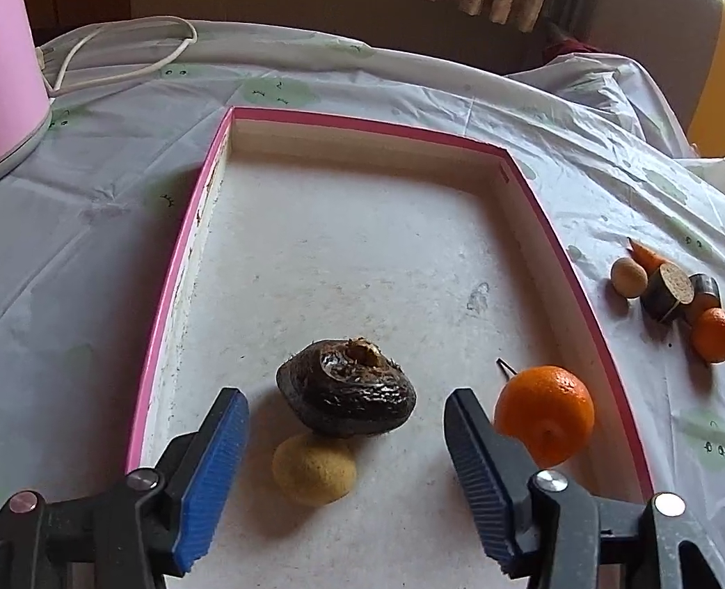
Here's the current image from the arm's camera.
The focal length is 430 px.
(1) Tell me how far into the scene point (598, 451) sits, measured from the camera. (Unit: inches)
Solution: 7 in
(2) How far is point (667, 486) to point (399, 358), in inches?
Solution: 6 in
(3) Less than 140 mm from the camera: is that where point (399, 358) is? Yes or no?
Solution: no
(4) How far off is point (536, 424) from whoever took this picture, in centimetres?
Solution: 14 cm
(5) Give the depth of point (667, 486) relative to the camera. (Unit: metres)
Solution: 0.17 m
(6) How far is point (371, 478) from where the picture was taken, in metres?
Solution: 0.15 m
